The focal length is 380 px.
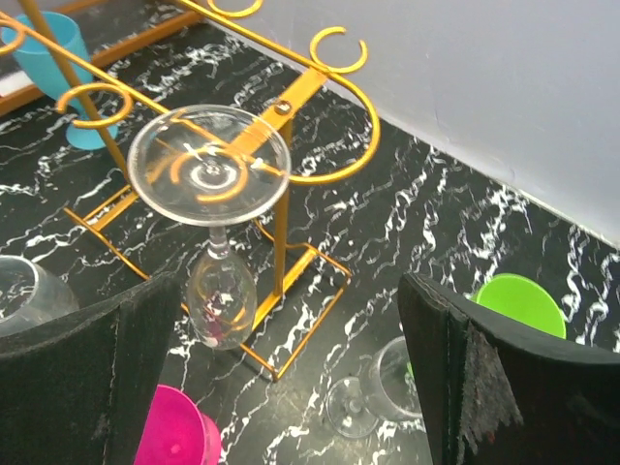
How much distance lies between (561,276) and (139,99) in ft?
1.982

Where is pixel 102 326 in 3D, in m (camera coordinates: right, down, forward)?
(-0.050, 0.022, 0.090)

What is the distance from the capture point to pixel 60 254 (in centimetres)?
49.3

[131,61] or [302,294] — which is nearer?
[302,294]

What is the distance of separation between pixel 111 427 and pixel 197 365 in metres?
0.374

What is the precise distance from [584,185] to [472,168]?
0.167 metres

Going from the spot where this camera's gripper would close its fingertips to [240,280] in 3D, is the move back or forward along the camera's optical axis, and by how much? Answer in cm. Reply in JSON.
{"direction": "forward", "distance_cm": 10.8}

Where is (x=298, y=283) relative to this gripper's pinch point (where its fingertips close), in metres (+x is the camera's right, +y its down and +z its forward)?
(-0.008, 0.046, 0.361)

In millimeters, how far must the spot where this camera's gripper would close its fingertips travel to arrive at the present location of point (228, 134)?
83

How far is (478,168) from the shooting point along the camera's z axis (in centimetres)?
65.1

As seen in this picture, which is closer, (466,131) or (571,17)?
(571,17)

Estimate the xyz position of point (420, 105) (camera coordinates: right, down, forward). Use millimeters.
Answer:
(188, -224, 649)

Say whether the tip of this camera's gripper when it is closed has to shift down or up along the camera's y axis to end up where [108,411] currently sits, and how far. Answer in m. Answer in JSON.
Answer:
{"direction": "down", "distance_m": 0.026}

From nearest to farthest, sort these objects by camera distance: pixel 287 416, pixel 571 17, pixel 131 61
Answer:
pixel 287 416 < pixel 571 17 < pixel 131 61

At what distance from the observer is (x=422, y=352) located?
12.3 centimetres

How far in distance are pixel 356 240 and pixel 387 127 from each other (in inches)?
9.70

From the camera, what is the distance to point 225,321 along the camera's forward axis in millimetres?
270

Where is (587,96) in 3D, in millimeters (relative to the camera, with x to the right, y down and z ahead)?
(373, -188, 507)

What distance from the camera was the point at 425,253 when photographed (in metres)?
0.556

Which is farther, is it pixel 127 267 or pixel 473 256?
pixel 473 256

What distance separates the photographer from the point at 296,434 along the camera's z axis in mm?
421

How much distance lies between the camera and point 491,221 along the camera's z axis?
599 mm

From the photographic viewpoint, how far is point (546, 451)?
0.220 feet

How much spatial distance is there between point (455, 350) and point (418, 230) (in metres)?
0.496

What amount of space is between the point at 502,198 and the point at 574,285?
0.554ft

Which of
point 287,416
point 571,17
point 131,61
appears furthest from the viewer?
point 131,61

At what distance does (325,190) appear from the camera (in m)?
0.592
